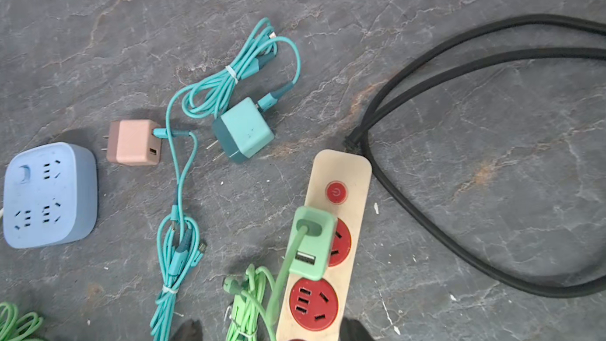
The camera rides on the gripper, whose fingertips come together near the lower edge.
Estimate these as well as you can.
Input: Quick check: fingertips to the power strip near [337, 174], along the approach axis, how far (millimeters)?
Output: 144 millimeters.
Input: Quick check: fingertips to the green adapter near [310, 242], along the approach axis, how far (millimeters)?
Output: 82 millimeters.
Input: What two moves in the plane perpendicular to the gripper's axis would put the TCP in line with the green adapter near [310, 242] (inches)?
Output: Right 0.9 inches; down 1.3 inches.
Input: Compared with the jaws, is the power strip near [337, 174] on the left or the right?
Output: Right.
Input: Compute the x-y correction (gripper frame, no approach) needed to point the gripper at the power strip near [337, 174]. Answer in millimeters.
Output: Right 51 millimeters; down 21 millimeters.
